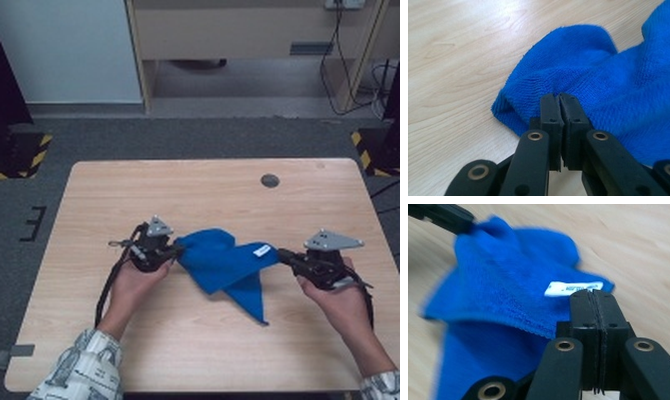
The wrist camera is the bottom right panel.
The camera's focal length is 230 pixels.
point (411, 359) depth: 0.218 meters
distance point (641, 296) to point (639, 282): 0.019 meters
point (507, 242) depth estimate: 0.255 meters
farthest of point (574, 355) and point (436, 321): point (436, 321)
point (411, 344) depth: 0.229 meters
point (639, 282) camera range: 0.224 meters
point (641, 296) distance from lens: 0.213 meters
